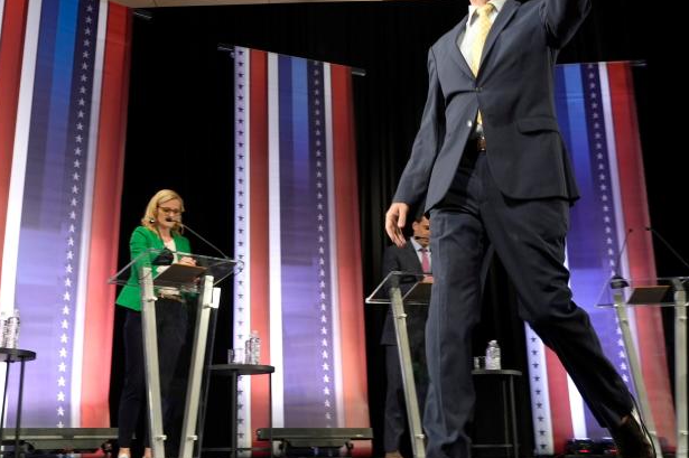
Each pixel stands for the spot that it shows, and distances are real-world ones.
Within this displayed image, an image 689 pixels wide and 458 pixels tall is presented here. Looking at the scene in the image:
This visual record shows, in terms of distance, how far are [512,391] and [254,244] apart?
6.23 feet

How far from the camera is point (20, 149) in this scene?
4780 mm

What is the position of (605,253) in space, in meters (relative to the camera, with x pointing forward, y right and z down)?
(6.00, 1.84, 0.17)

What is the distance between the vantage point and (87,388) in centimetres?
470

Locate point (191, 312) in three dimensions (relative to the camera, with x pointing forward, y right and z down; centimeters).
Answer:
(329, -61, 34)

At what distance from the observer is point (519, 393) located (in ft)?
19.7

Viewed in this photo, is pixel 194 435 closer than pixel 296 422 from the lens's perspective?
Yes

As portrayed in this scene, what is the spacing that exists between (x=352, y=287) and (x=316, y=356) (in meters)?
0.57

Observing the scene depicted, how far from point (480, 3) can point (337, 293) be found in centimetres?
370

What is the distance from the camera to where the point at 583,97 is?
6.31m

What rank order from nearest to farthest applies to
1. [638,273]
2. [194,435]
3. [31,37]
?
1. [194,435]
2. [31,37]
3. [638,273]

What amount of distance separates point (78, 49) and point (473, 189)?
13.0ft

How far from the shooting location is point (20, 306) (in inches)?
178

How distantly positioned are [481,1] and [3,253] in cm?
335

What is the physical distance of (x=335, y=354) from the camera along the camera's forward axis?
18.3ft

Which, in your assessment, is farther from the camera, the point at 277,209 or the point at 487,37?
the point at 277,209

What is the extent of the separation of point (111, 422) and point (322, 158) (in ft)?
7.67

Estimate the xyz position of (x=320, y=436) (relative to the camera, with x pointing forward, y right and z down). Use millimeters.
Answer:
(5138, -148, 1277)

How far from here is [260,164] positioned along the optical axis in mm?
5766

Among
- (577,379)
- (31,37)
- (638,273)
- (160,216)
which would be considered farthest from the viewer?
(638,273)

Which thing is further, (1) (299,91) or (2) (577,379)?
(1) (299,91)

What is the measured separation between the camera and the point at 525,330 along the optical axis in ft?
19.5

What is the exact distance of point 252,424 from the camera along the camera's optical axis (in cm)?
521
